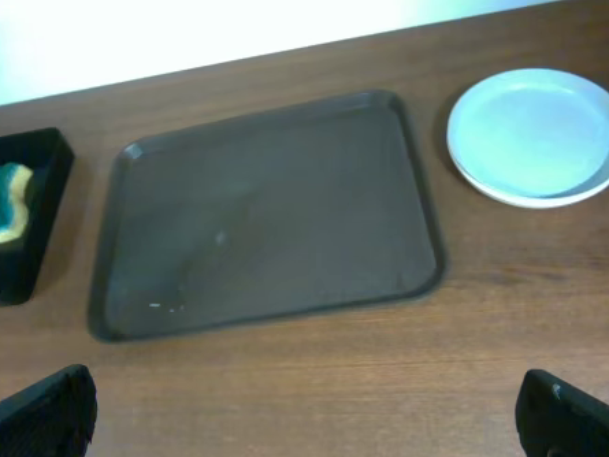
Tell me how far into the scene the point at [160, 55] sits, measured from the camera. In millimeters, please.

699 millimeters

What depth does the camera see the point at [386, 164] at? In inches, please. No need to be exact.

21 inches

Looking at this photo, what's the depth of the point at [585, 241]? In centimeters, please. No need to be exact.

45 centimeters

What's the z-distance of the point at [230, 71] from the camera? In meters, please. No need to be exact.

0.69 meters

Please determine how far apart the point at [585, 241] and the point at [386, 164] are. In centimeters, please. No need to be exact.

23 centimeters

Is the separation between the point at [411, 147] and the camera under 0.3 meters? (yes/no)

no

